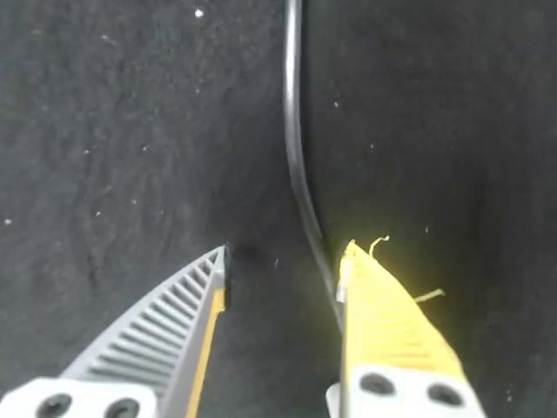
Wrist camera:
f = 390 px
<question>Point (519, 132) is how far from the camera?</question>
<answer>5 inches</answer>
<question>Work out how far point (442, 40) is from the camera's viewpoint.</question>
<answer>5 inches</answer>
<question>Estimate the camera's range to point (335, 198).</question>
<answer>5 inches</answer>
<question>Which of point (63, 121) and point (300, 333) is at the greater distance from the camera?</question>
<answer>point (300, 333)</answer>
